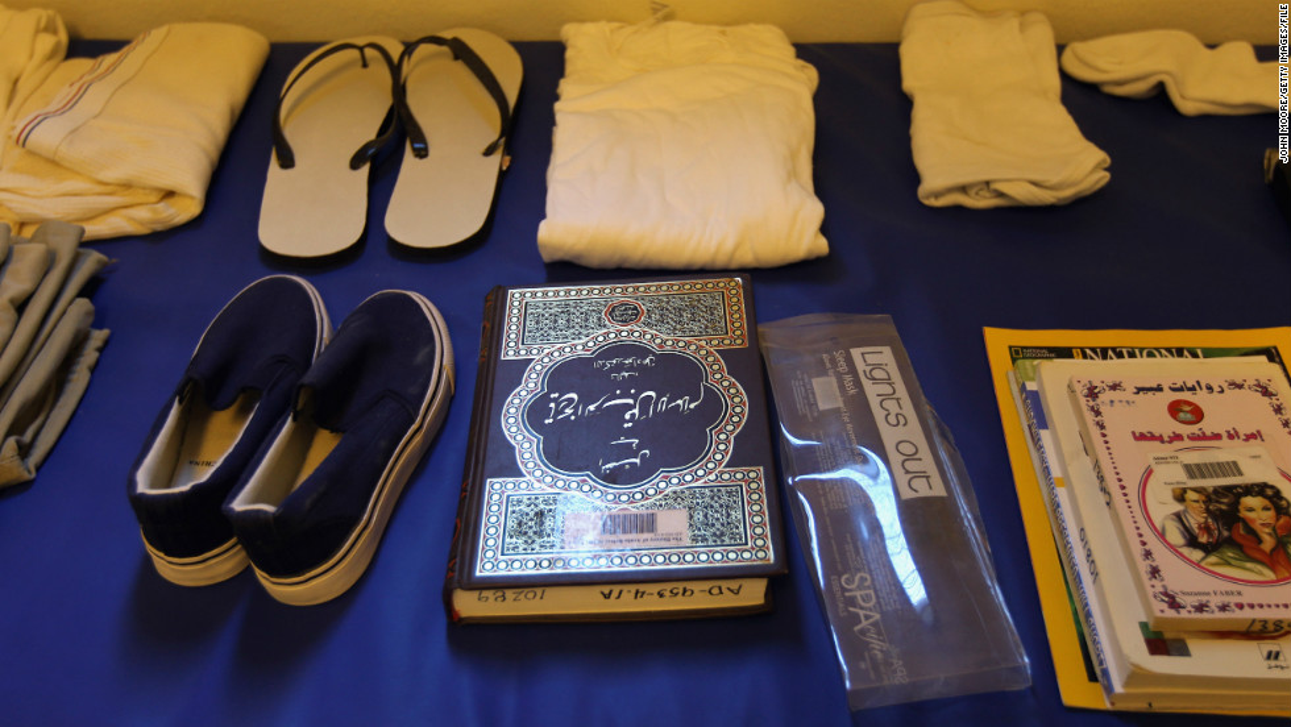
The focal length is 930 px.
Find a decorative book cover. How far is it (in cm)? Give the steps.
Position in the image: (617, 455)
Edges: (567, 618), (672, 278)
Size in the image = sqrt((672 - 567)^2 + (618 - 278)^2) = 356 px
True size ≈ 22.9 cm
Depth = focal length * true size / size in the image = 930 * 22.9 / 356 = 59.8 cm
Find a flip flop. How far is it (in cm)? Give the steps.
Position in the image: (452, 136)
Edges: (431, 246), (470, 28)
Size in the image = sqrt((470 - 431)^2 + (246 - 28)^2) = 221 px
True size ≈ 19.4 cm
Depth = focal length * true size / size in the image = 930 * 19.4 / 221 = 81.6 cm
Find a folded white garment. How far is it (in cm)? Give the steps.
Position in the image: (683, 150)
Edges: (553, 148), (812, 150)
Size in the image = sqrt((812 - 553)^2 + (150 - 148)^2) = 259 px
True size ≈ 20.9 cm
Depth = focal length * true size / size in the image = 930 * 20.9 / 259 = 75.0 cm
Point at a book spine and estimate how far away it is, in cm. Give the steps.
Position in the image: (473, 452)
Edges: (452, 620), (499, 286)
Size in the image = sqrt((499 - 452)^2 + (620 - 286)^2) = 337 px
True size ≈ 22.3 cm
Depth = focal length * true size / size in the image = 930 * 22.3 / 337 = 61.5 cm
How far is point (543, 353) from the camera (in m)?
0.66
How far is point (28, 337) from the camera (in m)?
0.65
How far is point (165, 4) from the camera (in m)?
0.91
